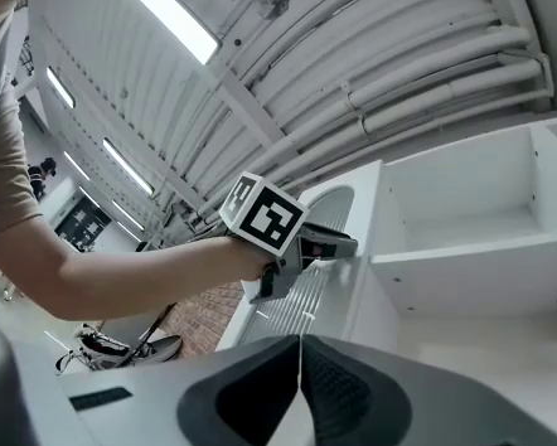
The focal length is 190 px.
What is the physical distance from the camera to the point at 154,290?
0.195 meters

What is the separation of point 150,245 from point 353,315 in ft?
9.838

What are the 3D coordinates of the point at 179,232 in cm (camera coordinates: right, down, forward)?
(-201.9, 16.7, 372.9)

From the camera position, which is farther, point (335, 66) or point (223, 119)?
point (223, 119)

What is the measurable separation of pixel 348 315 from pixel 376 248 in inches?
5.64

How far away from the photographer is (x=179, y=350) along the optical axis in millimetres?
1147

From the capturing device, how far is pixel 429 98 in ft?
2.141

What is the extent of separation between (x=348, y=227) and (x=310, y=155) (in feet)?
3.191

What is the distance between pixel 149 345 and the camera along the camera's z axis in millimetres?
1100

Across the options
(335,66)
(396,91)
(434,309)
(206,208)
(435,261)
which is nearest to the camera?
(435,261)

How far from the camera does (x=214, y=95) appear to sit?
63.65 inches

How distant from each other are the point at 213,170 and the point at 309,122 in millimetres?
1713

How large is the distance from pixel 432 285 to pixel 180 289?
1.235 ft

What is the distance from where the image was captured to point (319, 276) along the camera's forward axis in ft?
1.082

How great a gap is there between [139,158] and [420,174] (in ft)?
11.415

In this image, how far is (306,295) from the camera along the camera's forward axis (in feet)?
1.049

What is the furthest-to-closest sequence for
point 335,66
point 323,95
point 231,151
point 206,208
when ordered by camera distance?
point 206,208
point 231,151
point 323,95
point 335,66

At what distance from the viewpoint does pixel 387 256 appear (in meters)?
0.271

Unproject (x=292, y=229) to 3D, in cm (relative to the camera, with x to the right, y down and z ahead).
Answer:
(1.6, 0.7, 20.7)

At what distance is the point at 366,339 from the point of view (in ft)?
0.783

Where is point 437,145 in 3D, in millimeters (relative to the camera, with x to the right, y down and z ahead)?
(867, -457, 822)

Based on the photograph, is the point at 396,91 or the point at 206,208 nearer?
the point at 396,91

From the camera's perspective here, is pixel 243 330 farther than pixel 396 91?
No
